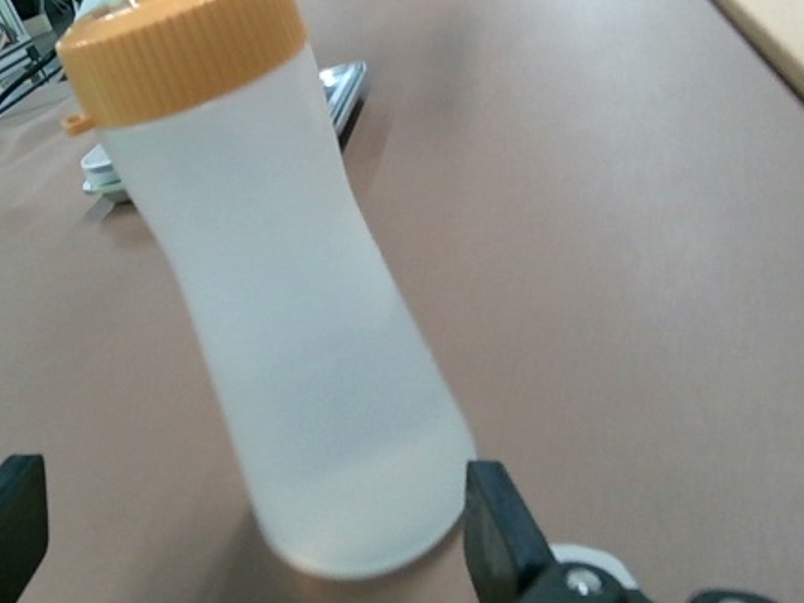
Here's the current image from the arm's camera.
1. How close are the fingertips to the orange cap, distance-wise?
3.9 inches
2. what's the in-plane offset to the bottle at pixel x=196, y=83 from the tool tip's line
left: 0.4 inches, up: 3.4 inches
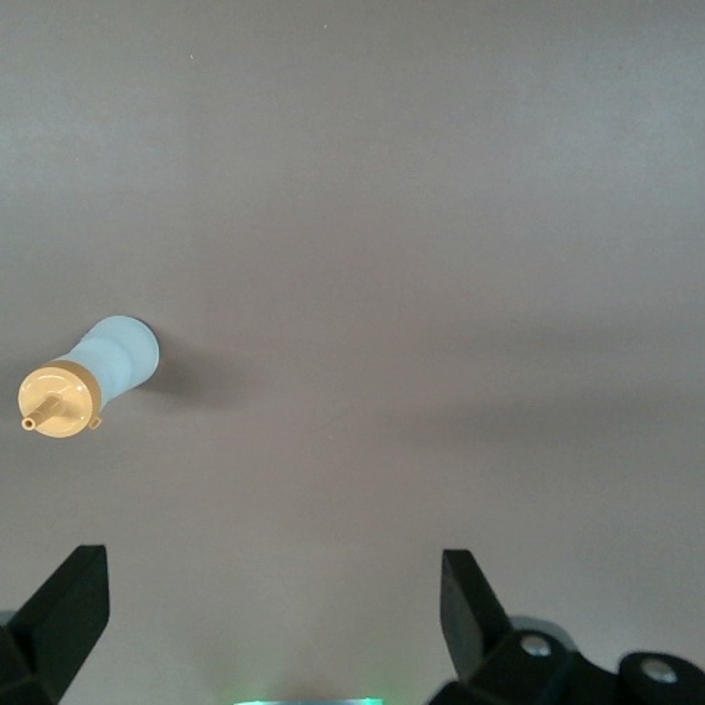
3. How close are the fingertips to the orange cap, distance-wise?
11.5 inches
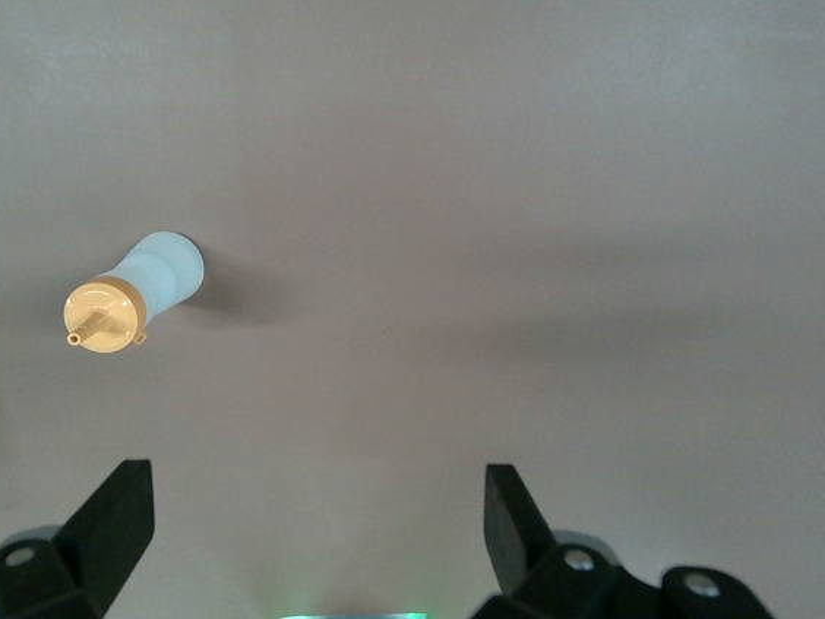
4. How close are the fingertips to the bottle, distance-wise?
11.4 inches
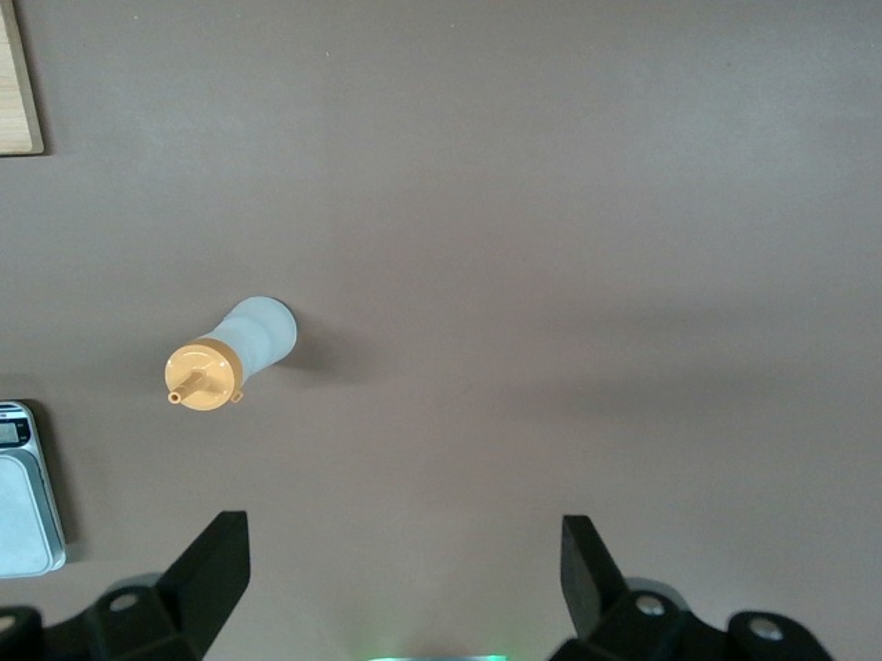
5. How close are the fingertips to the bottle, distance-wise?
11.4 inches
